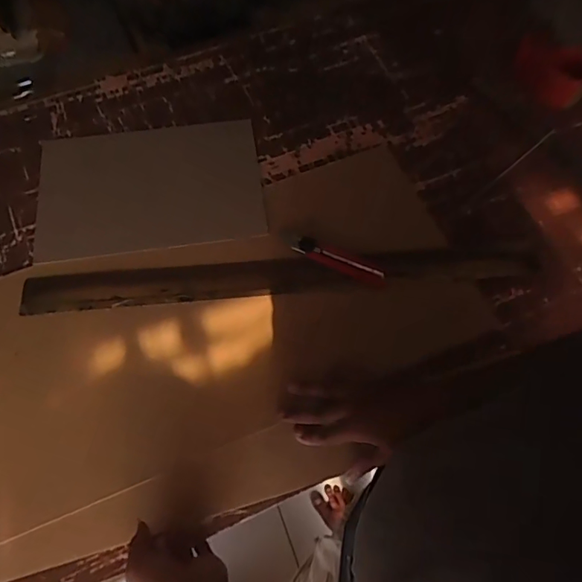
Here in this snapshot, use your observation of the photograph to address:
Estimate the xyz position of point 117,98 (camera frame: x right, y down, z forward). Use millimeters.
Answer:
(-307, -340, 874)

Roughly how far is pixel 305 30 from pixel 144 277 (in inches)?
22.68

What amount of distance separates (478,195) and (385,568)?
0.598 m

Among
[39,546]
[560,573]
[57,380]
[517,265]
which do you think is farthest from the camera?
[517,265]

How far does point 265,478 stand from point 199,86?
66.9cm

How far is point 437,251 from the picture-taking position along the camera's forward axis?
0.747 meters

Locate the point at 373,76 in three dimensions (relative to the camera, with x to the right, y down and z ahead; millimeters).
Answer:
(151, -390, 901)

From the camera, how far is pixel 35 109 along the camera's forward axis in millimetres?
859

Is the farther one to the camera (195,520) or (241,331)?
(241,331)

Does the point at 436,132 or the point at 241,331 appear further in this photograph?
the point at 436,132

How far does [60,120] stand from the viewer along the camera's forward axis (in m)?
0.855

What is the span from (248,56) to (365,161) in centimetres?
32.5

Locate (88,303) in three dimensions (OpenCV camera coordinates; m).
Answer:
(-0.281, 0.017, 0.690)

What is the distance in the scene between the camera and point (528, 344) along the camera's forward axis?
67.6cm

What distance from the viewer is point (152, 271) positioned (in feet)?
2.353

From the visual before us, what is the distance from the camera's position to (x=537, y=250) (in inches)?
29.45

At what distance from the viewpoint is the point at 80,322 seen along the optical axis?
26.60 inches

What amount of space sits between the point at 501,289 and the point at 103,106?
724 mm

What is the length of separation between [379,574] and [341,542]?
0.890 ft

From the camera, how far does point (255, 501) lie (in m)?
0.594

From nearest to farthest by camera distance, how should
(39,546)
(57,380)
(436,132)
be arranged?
(39,546) < (57,380) < (436,132)

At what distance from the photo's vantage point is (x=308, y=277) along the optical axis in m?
0.707

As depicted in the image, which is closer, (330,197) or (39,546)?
(39,546)
